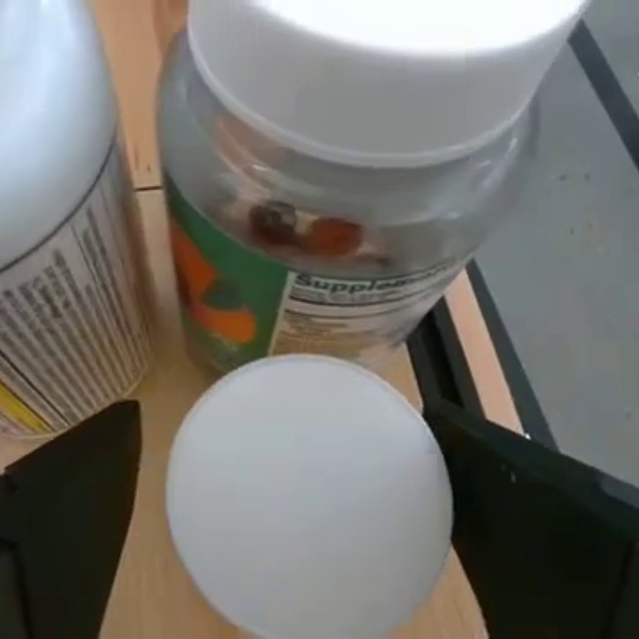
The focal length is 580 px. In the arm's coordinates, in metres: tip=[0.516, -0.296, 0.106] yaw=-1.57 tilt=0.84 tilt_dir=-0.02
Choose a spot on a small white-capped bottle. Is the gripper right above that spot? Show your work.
Small white-capped bottle: pixel (311, 489)
Where the gripper would land: (291, 419)
Error right in the picture ≈ 0.001 m
Error up in the picture ≈ -0.016 m
Picture right, in the arm's axes = (cos(yaw), sin(yaw)) = (cos(-1.57), sin(-1.57)) = (0.001, -1.000)
Picture up, in the arm's axes = (-sin(yaw), cos(yaw)) = (1.000, 0.001)
Move = error right · picture right + error up · picture up = 0.001 · (0.001, -1.000) + (-0.016) · (1.000, 0.001) = (-0.016, -0.001) m
Goal = tip + move = (0.516, -0.296) + (-0.016, -0.001) = (0.500, -0.297) m
Distance to move = √((-0.016)² + (-0.001)²) = 0.016 m
Lined up (within 0.02 m)? 0.016 < 0.02, so yes
